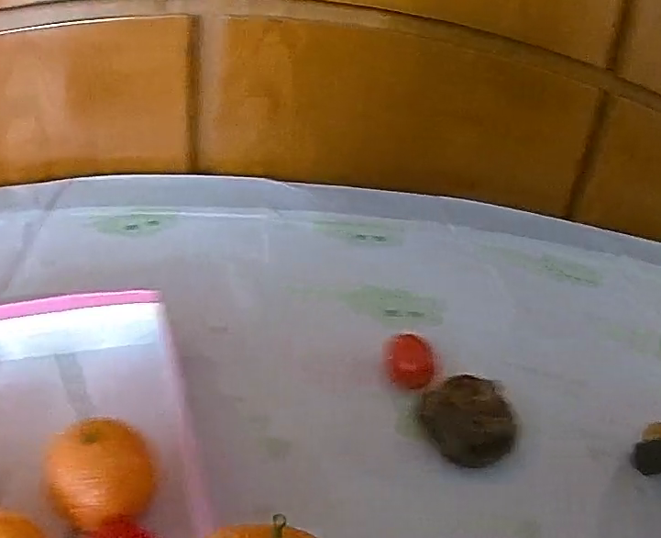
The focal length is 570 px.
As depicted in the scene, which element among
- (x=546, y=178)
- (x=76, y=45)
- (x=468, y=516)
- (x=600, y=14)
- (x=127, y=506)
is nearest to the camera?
(x=127, y=506)

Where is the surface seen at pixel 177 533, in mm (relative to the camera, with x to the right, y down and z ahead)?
(-54, 93, 179)

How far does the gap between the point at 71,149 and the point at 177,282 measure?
0.745 feet

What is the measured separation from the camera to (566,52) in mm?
490

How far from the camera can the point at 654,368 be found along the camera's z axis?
355 mm

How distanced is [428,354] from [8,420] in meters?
0.203

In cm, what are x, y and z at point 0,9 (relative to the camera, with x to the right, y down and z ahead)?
(-26.0, -24.5, 38.8)

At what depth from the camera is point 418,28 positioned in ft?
1.536

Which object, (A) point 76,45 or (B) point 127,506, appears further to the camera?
(A) point 76,45

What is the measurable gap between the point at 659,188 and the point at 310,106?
0.405 m

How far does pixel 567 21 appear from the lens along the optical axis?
473 mm

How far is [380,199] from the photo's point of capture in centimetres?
49.1

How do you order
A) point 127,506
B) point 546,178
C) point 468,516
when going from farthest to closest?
point 546,178 > point 468,516 > point 127,506

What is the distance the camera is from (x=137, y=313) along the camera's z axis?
25.8 cm

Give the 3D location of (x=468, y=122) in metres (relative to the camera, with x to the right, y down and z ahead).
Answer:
(0.131, -0.145, 0.517)

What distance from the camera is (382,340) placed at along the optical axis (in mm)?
316

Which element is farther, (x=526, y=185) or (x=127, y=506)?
(x=526, y=185)

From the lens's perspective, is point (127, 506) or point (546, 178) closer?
point (127, 506)

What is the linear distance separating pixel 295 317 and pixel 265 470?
11.4cm

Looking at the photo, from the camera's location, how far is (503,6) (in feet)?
1.515

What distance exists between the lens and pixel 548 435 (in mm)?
272

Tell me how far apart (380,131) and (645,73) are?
11.75 inches

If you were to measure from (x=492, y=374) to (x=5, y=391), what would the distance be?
0.842ft
